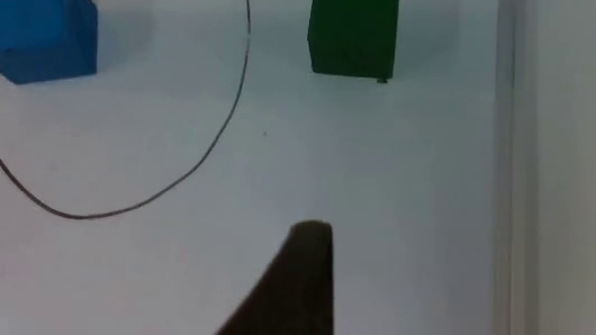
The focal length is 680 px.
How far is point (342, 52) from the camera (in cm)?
38.6
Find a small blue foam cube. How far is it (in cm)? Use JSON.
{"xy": [47, 15], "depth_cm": 38.7}
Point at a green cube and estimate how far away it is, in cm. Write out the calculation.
Pixel: (354, 6)
Edges: (310, 18), (396, 25)
Span in the image = √((396 − 310)² + (25 − 18)²) = 86 px
Physical span ≈ 4.7 cm
Depth = focal length × physical span / span in the image = 680 × 4.7 / 86 = 37.2 cm
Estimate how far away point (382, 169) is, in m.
0.393
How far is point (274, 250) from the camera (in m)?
0.376
